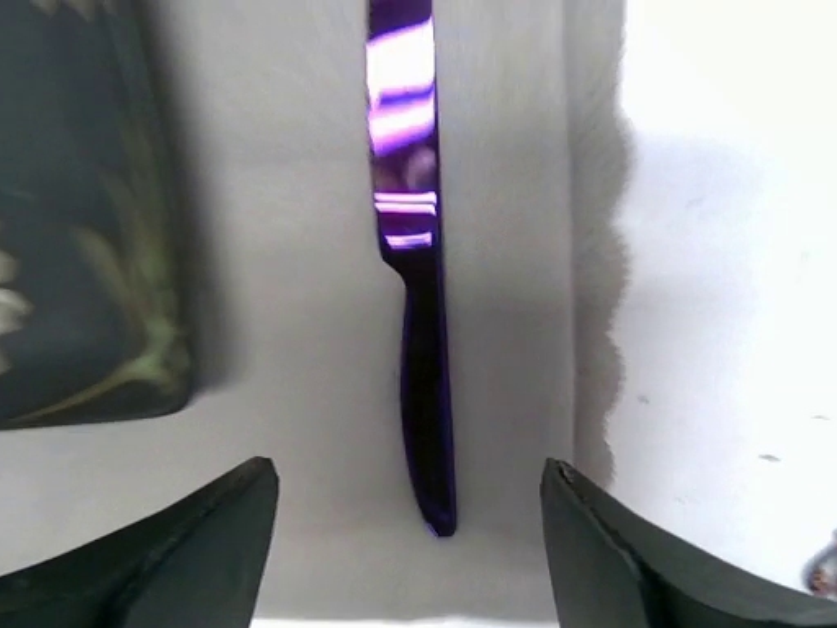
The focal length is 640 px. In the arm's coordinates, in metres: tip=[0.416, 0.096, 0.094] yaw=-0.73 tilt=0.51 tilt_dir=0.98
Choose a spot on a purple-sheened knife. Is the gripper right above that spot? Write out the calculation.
Purple-sheened knife: pixel (399, 48)
Going straight down, the gripper lands at: (433, 374)
Error right in the image: about -0.010 m
Error up in the image: about 0.095 m
Image right, in the arm's axes = (cos(yaw), sin(yaw)) = (cos(-0.73), sin(-0.73)) = (0.745, -0.667)
Image up, in the arm's axes = (-sin(yaw), cos(yaw)) = (0.667, 0.745)
Move = error right * image right + error up * image up = -0.010 * (0.745, -0.667) + 0.095 * (0.667, 0.745) = (0.056, 0.077) m
Target = tip + move = (0.416, 0.096) + (0.056, 0.077) = (0.472, 0.173) m
Length of the move = sqrt(0.056^2 + 0.077^2) = 0.095 m
Lined up (within 0.02 m)? 0.095 >= 0.02, so no
